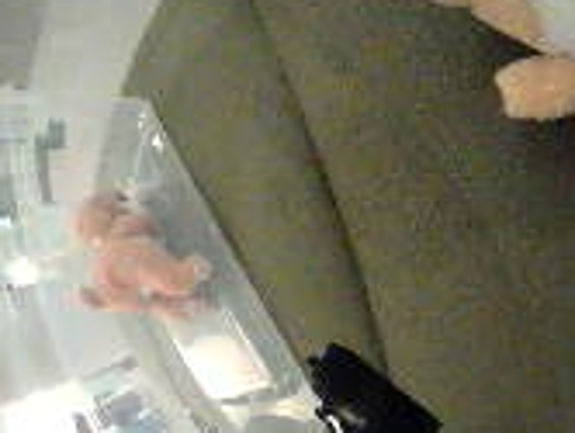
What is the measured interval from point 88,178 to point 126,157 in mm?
46

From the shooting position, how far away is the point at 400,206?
133 millimetres

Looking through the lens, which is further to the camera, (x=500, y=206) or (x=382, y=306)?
(x=382, y=306)

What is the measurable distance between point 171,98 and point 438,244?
317mm

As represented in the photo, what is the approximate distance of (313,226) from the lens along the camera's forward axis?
6.85 inches

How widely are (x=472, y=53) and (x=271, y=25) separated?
0.464 feet

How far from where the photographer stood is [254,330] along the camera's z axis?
18.6 centimetres

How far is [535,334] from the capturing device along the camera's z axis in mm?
86

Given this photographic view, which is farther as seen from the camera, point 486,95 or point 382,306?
point 382,306

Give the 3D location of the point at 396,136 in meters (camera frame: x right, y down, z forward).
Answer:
(0.056, -0.043, 0.129)

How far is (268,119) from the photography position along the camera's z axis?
0.619ft

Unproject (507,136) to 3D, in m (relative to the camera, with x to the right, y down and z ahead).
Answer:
(0.096, -0.039, 0.092)

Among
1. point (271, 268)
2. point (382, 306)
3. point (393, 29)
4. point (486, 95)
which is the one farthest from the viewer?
point (271, 268)

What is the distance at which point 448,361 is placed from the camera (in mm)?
119

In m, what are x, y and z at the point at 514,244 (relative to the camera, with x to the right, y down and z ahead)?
(0.104, 0.010, 0.094)

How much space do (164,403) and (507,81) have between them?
21.5 cm

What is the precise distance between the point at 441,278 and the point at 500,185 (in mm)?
56

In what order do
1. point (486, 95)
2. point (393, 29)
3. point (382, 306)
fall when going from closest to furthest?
point (486, 95)
point (393, 29)
point (382, 306)

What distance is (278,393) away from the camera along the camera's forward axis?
16.3 cm

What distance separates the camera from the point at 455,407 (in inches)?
4.54

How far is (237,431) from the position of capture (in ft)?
0.417

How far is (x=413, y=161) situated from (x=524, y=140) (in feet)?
0.180

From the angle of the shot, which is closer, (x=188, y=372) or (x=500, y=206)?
(x=500, y=206)
